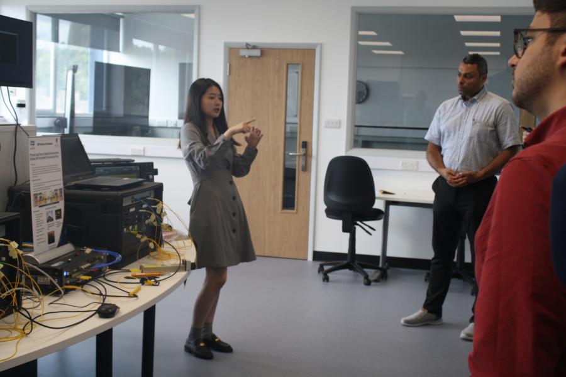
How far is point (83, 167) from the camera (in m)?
2.33
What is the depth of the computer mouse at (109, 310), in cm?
163.5
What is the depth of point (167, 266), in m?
2.15
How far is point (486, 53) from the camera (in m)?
5.31
